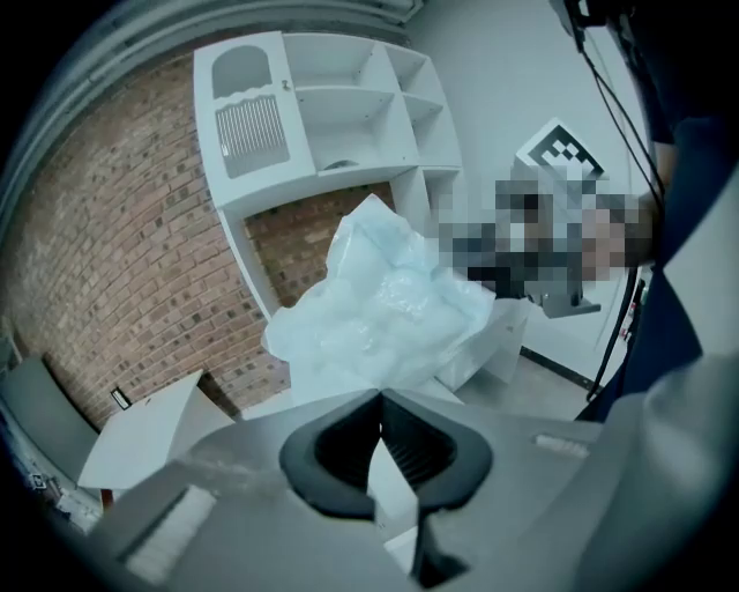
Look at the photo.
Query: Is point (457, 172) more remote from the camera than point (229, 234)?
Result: yes
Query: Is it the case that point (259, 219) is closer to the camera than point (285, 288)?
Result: yes
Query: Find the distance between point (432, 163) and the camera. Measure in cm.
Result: 59.7cm
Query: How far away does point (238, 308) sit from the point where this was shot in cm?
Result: 69.8cm
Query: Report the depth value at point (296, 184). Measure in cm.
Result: 44.8cm
